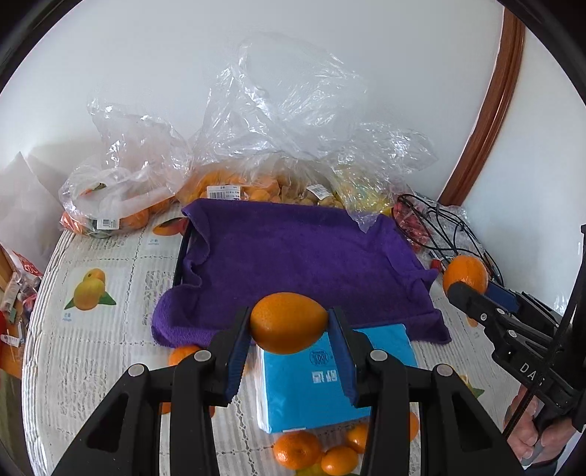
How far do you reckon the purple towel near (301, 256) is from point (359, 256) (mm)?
about 98 mm

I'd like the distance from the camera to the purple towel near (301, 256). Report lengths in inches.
about 12.7 in

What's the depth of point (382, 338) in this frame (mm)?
about 192 mm

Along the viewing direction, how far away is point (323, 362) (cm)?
about 16.5 cm

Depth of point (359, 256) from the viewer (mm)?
about 352 mm

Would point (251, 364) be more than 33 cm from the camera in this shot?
no

